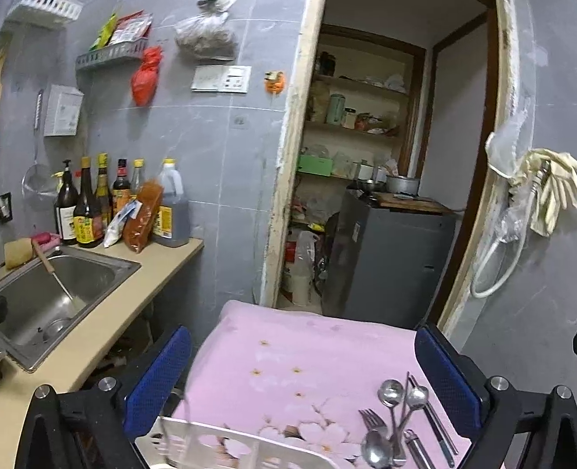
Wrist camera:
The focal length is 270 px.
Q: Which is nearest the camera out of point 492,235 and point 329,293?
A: point 492,235
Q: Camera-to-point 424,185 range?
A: 1639mm
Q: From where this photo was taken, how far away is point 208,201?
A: 795mm
